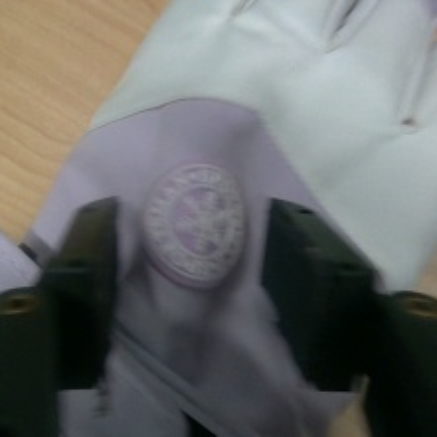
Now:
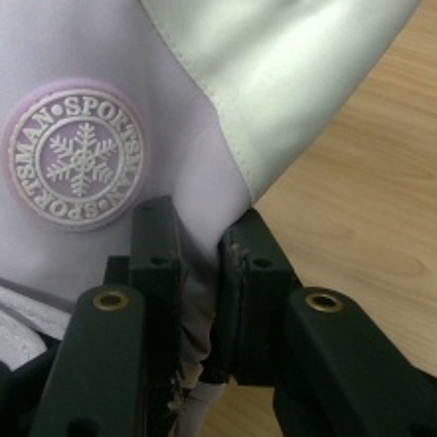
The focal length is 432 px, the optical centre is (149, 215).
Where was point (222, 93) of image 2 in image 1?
moved
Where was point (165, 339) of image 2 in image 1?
on the gripper
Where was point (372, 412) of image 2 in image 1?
on the gripper
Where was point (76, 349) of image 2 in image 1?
on the gripper
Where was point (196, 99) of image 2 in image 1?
moved
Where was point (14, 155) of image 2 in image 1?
moved
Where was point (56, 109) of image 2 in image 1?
moved
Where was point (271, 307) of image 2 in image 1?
on the gripper
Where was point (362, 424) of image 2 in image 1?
on the gripper
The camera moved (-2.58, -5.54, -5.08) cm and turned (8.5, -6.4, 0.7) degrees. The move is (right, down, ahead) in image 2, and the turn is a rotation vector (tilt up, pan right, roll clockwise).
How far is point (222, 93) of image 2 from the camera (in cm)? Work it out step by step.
Same point in image 1: it moved, so can't triangulate
Depth ≈ 9.2 cm
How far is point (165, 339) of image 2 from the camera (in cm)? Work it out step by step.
Same point in image 1: it moves with the camera, so can't triangulate
Depth ≈ 8.0 cm
